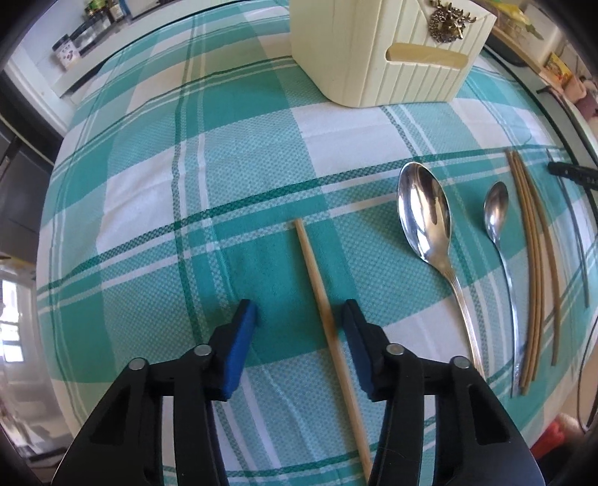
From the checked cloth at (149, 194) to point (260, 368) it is 0.144 m.
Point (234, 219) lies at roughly 0.138 m from the camera.
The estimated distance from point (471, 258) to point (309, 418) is 0.147 m.
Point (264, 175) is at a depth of 0.146 m.
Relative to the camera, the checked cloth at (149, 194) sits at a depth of 0.146 m.
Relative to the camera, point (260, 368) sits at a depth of 0.115 m.
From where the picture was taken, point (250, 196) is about 0.143 m away.
